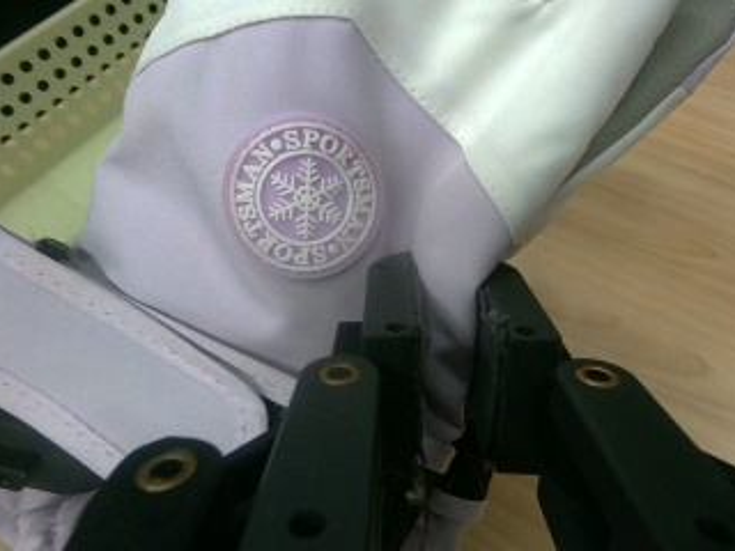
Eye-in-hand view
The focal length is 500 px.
Not the length, the width: how wide is the round stitched badge? Roughly is fine. 3 cm
